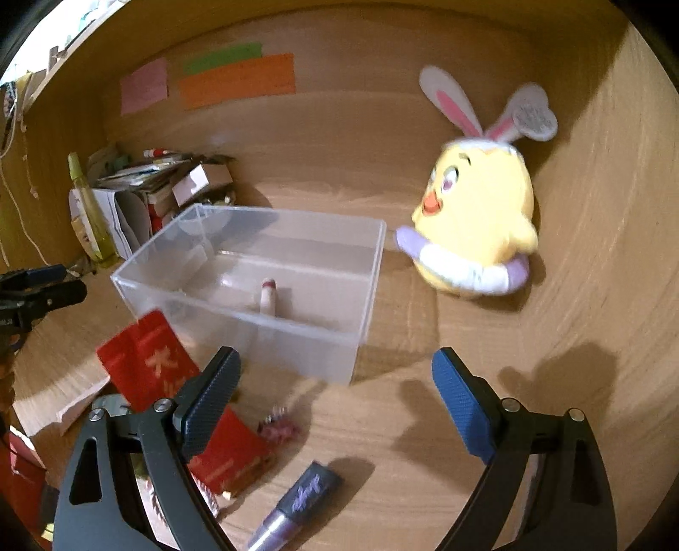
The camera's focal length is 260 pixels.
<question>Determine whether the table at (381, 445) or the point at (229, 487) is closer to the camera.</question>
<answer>The point at (229, 487)</answer>
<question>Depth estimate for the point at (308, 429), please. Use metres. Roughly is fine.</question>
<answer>0.18 m</answer>
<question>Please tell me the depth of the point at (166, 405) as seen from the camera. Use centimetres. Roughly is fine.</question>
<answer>6 cm</answer>
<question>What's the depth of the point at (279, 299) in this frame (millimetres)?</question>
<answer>291 mm</answer>
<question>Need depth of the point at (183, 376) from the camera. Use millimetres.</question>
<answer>132 mm</answer>
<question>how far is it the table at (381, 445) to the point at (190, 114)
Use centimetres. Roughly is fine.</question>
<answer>52 cm</answer>
